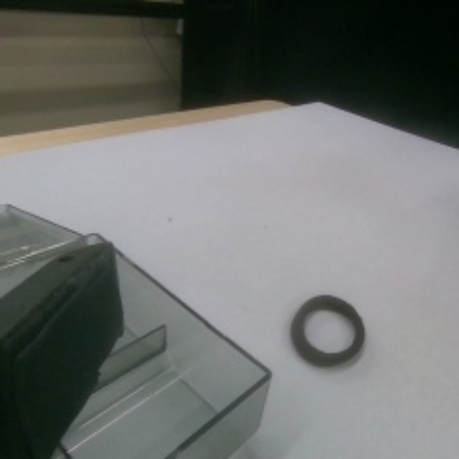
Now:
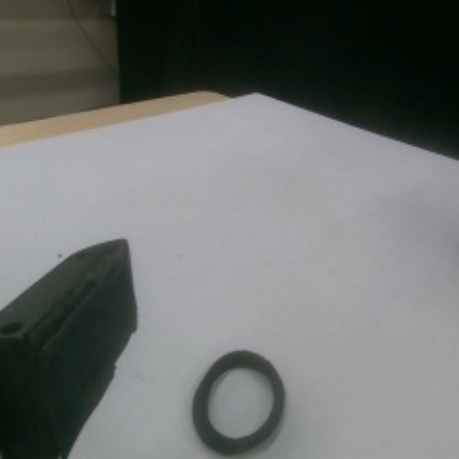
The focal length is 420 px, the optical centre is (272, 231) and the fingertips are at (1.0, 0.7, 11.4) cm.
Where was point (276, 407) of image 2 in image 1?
[358, 338]
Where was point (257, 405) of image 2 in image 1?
[343, 335]
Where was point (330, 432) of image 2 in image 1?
[404, 361]
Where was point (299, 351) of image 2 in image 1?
[374, 302]
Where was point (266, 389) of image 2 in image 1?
[349, 325]
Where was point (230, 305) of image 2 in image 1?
[314, 264]
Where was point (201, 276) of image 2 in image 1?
[287, 241]
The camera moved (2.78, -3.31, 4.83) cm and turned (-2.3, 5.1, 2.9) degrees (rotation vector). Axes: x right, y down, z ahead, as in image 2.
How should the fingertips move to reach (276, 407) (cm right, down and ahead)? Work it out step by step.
In image 1: (358, 338)
Lens distortion: small
With the camera's turn undone = (358, 338) rotated by (2.3, -5.1, -2.9) degrees = (324, 315)
Shift in y = 315 - 407 = -92 px
Pixels from centre = 315 - 231 = 84 px
Depth = (focal length * move down - pixels from centre * move ahead) / shift = (420 * (-3.31) - 84 * 4.83) / (-92) = (-1390.2 - 405.72) / (-92) = -1795.92 / (-92) = 19.5 cm
Right of the camera = (x - centre x) * depth / focal length = (276 - 272) * 19.5 / 420 = 0.2 cm
Down from the camera = (y - centre y) * depth / focal length = (407 - 231) * 19.5 / 420 = 8.2 cm
Offset = (right, down, depth) - fingertips = (0.2, 8.2, 19.5) - (1.0, 0.7, 11.4) = (-0.8, 7.5, 8.1) cm
Would closing now pinch that exact spot? no
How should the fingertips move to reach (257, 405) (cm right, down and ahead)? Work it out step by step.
In image 1: (343, 335)
Lens distortion: small
With the camera's turn undone = (343, 335) rotated by (2.3, -5.1, -2.9) degrees = (309, 313)
Shift in y = 313 - 405 = -92 px
Pixels from centre = 313 - 231 = 82 px
Depth = (focal length * move down - pixels from centre * move ahead) / shift = (420 * (-3.31) - 82 * 4.83) / (-92) = (-1390.2 - 396.06) / (-92) = -1786.26 / (-92) = 19.4 cm
Right of the camera = (x - centre x) * depth / focal length = (257 - 272) * 19.4 / 420 = -0.7 cm
Down from the camera = (y - centre y) * depth / focal length = (405 - 231) * 19.4 / 420 = 8.0 cm
Offset = (right, down, depth) - fingertips = (-0.7, 8.0, 19.4) - (1.0, 0.7, 11.4) = (-1.7, 7.3, 8.0) cm
Would closing now pinch that exact spot? no
